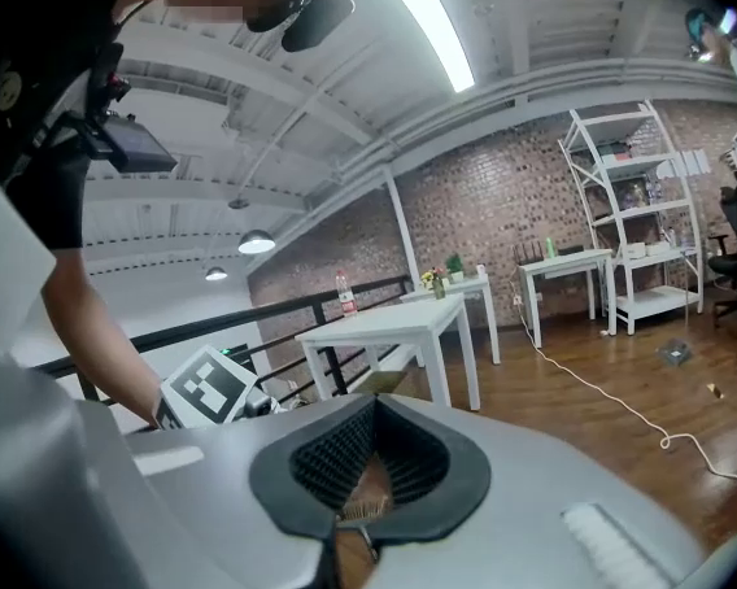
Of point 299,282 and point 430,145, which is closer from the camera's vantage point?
point 430,145

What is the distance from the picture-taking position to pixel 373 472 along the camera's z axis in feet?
2.560

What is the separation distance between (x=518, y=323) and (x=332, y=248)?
9.846ft

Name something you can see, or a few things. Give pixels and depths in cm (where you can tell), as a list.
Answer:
- long tube light [436,31]
- white table [389,323]
- round lamp [256,241]: 236.2 cm

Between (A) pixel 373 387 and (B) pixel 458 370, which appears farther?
(B) pixel 458 370

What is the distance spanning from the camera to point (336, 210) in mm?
3184

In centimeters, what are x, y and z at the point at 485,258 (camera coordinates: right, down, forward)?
(135.7, -42.0, 206.0)

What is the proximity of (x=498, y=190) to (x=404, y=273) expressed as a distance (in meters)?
1.577

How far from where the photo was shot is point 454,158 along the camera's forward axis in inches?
79.42

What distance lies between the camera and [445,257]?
2330 mm

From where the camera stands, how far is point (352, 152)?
2.532m

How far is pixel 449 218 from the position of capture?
221.6cm

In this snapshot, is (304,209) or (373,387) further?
(304,209)

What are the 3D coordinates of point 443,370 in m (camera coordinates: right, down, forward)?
(0.259, 0.266, 0.636)

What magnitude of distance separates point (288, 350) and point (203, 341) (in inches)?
91.09

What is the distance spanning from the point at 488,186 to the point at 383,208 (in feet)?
4.641

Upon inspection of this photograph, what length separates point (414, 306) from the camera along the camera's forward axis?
1037 millimetres

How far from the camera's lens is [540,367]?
113.8cm
